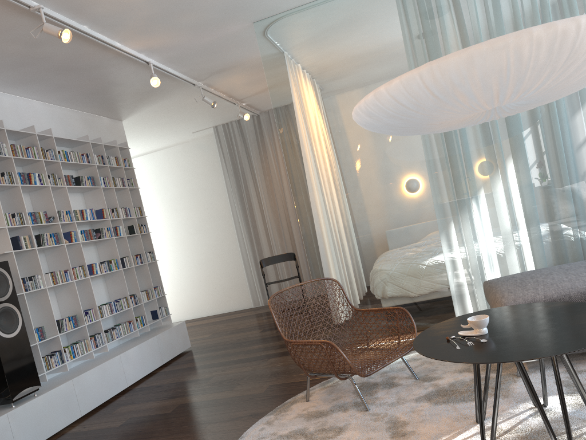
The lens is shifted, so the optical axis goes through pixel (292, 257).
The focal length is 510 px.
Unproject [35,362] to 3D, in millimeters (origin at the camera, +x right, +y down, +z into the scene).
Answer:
(-1991, 809, 3909)

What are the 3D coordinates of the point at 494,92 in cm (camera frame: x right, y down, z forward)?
(88, -72, 221)

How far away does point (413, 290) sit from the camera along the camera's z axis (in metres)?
4.04

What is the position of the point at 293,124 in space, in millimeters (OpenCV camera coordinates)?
(7, -1089, 4132)

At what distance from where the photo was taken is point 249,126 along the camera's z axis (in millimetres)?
7291

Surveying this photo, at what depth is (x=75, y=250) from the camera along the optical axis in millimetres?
4605

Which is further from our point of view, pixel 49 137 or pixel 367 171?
pixel 49 137

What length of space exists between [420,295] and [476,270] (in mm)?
469

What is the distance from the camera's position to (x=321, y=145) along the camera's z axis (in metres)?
4.09

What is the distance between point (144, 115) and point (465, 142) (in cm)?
388

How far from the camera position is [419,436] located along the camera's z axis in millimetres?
2384

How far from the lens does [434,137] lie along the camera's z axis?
3.86m

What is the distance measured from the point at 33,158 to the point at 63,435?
7.36 feet

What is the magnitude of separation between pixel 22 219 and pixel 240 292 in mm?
4282

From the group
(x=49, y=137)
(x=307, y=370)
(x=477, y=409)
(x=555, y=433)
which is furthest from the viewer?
(x=49, y=137)

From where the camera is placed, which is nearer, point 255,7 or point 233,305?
point 255,7

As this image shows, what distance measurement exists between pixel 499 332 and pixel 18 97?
4461 mm

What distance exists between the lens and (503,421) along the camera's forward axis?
7.67 ft

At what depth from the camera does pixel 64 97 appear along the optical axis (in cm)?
482

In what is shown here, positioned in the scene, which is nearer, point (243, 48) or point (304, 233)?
point (304, 233)

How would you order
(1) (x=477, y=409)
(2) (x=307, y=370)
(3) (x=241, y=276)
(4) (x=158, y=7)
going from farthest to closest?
(3) (x=241, y=276)
(4) (x=158, y=7)
(2) (x=307, y=370)
(1) (x=477, y=409)

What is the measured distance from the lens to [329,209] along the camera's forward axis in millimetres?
4138

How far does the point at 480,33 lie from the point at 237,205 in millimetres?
4423
